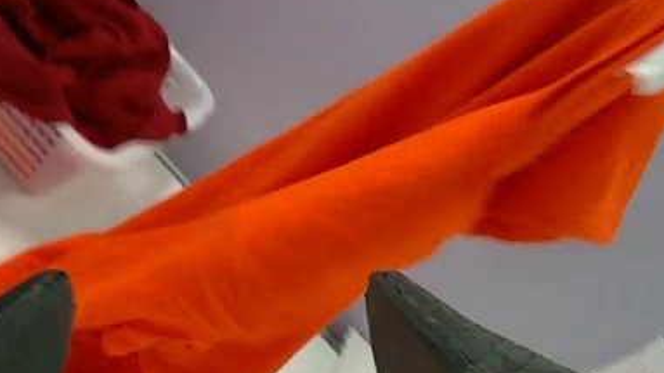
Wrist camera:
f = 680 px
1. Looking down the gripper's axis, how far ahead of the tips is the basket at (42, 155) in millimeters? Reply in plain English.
For the fingertips to be even with the basket, the arm must advance 309 millimetres.
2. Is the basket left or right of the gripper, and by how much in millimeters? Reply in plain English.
The lateral move that lines the hand up with the basket is 160 millimetres to the left.
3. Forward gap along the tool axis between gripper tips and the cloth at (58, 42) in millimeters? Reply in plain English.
Measured along the approach axis, the fingertips are short of the cloth at (58, 42) by 365 millimetres.
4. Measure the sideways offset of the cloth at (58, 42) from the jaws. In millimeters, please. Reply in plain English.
The left/right gap between the gripper fingers and the cloth at (58, 42) measures 141 millimetres to the left.
